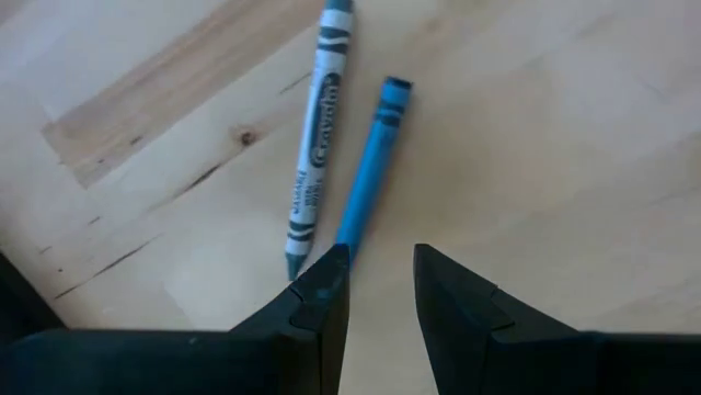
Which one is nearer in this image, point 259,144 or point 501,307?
point 501,307

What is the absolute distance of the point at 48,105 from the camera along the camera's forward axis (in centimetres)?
12.3

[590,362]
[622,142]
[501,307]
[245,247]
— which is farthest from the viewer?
[245,247]

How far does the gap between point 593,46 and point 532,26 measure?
0.02 metres

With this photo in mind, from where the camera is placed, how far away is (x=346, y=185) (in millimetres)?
120

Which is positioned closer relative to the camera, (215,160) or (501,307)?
(501,307)

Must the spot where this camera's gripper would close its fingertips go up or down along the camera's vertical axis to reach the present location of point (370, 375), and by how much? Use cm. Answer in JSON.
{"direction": "down", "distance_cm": 5.0}

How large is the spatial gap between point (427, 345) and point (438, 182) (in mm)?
51

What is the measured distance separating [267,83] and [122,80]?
51 millimetres

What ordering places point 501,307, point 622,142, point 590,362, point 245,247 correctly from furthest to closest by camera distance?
1. point 245,247
2. point 622,142
3. point 501,307
4. point 590,362

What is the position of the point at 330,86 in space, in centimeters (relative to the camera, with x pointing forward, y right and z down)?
(10.6, -0.7, -3.4)

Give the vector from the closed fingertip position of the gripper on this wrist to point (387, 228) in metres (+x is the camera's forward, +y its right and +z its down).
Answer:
(0.013, 0.002, -0.009)

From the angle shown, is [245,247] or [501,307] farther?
[245,247]

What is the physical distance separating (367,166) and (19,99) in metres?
0.12

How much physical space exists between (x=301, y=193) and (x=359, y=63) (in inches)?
1.76

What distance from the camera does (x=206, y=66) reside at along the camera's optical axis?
114 millimetres

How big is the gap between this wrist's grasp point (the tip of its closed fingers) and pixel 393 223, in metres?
0.02

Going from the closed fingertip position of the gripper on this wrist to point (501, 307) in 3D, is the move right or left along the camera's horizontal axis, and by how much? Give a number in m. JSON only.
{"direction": "right", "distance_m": 0.017}

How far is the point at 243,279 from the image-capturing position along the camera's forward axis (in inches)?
5.28

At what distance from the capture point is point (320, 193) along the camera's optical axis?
11.9cm

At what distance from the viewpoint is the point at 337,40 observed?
0.334 ft

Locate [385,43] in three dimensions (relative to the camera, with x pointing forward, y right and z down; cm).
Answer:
(10.7, 1.0, -4.7)

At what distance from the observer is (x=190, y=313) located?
0.14m

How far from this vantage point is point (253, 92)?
0.12 m

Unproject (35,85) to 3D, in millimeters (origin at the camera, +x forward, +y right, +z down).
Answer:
(122, -110, -40)

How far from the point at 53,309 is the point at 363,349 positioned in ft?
0.43

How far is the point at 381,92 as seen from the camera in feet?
0.36
